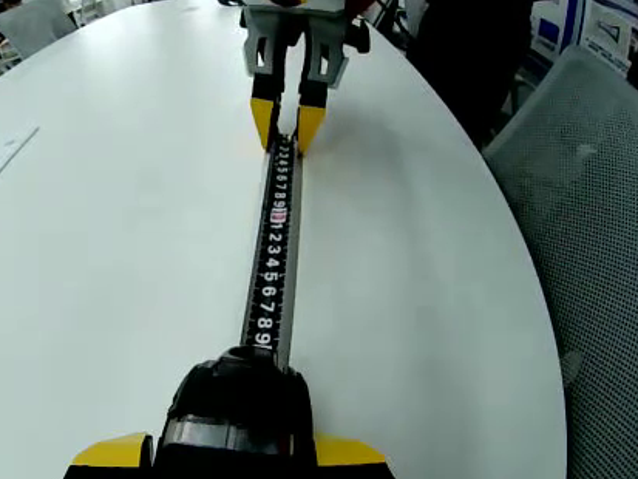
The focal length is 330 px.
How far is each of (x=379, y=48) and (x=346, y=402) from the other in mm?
663

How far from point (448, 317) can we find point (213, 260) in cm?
16.1

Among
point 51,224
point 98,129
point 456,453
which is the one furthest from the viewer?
point 98,129

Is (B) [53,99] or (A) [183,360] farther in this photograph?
(B) [53,99]

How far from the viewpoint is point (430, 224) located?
0.26m

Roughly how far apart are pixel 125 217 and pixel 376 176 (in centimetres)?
21.2

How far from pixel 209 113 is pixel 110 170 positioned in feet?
0.43

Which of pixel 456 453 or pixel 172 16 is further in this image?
pixel 172 16

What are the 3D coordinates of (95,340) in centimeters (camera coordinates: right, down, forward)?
(-13.2, 5.9, 15.6)

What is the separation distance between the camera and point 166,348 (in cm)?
16.2

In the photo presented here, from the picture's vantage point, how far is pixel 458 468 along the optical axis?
140mm

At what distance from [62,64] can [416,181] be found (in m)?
0.83

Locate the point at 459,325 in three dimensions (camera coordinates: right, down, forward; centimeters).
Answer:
(9.6, 5.3, 20.0)

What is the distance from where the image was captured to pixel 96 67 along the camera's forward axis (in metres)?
0.48

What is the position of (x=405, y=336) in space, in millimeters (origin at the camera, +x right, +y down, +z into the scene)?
(55, 56, 189)

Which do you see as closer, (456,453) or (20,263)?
(456,453)

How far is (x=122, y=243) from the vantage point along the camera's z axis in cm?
20.5

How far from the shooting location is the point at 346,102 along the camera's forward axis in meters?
0.38

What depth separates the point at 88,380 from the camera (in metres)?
0.14

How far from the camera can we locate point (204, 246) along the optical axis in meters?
0.21

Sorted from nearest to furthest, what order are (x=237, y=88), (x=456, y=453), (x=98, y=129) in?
(x=456, y=453) < (x=98, y=129) < (x=237, y=88)

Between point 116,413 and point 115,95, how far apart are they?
0.44 meters

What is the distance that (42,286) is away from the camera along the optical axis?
0.561ft
